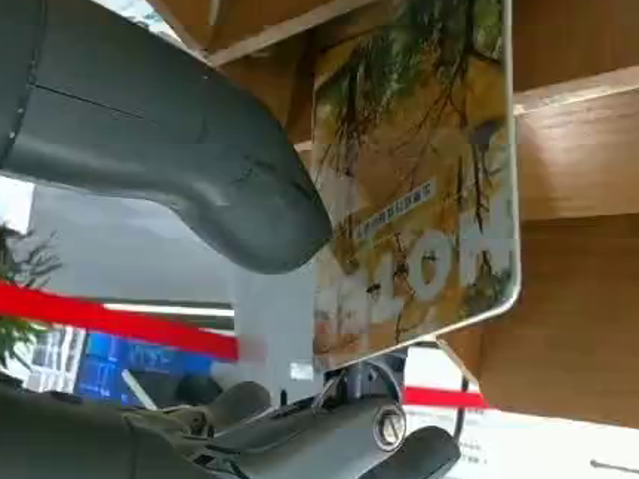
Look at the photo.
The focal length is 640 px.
Question: Which one's further back, point x=67, y=312 or point x=285, y=378?
Answer: I'd go with point x=285, y=378.

Question: Out of point x=546, y=451 and point x=270, y=328, which is closer in?
Answer: Closer: point x=270, y=328

Question: Taking depth into account, what's the distance between point x=270, y=328 and point x=546, y=451, in metres?
Answer: Around 4.47 metres, point to point.

